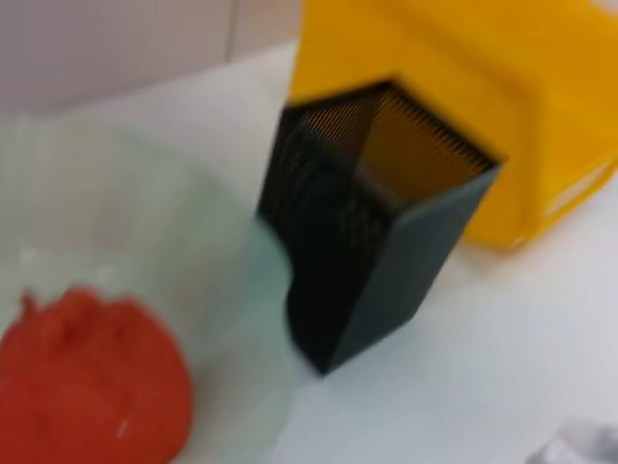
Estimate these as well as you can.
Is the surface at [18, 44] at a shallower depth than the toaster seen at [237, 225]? I can't answer that: there isn't a toaster in the photo.
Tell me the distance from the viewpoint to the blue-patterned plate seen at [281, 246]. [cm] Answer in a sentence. This image doesn't seem to have a blue-patterned plate in it.
Point to the pen holder, then give the depth in cm. [367, 251], 23.6 cm
What's the camera's distance to the surface at [284, 344], in cm? Answer in a sentence. Its depth is about 23.3 cm.
Find the distance between the surface at [509, 422] and the surface at [378, 206]. [cm] Tell me briefly. ~15.0 cm
